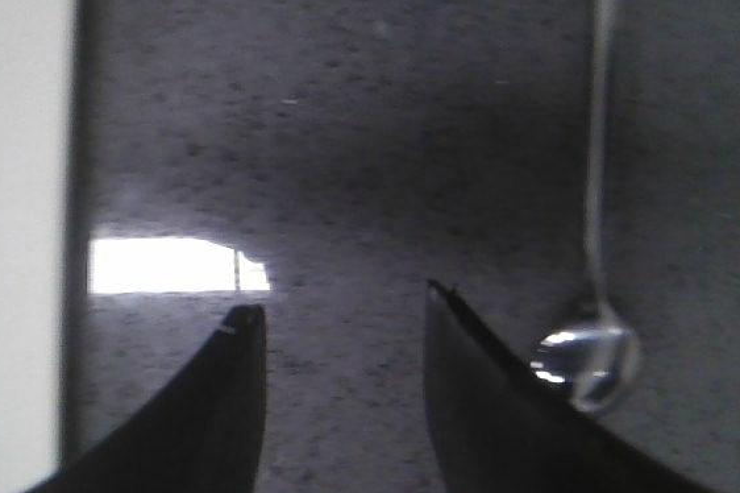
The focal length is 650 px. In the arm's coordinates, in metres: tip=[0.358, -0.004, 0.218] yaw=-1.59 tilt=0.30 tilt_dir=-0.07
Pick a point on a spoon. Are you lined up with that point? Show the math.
Spoon: pixel (587, 359)
Where the gripper would land: (345, 250)
Error right in the picture ≈ 0.083 m
Error up in the picture ≈ -0.040 m
Picture right, in the arm's axes = (cos(yaw), sin(yaw)) = (cos(-1.59), sin(-1.59)) = (-0.019, -1.000)
Picture up, in the arm's axes = (-sin(yaw), cos(yaw)) = (1.000, -0.019)
Move = error right × picture right + error up × picture up = 0.083 × (-0.019, -1.000) + (-0.040) × (1.000, -0.019) = (-0.042, -0.082) m
Target = tip + move = (0.358, -0.004) + (-0.042, -0.082) = (0.316, -0.086) m
Length of the move = √((-0.042)² + (-0.082)²) = 0.092 m
Lined up (within 0.02 m)? 0.092 ≥ 0.02, so no
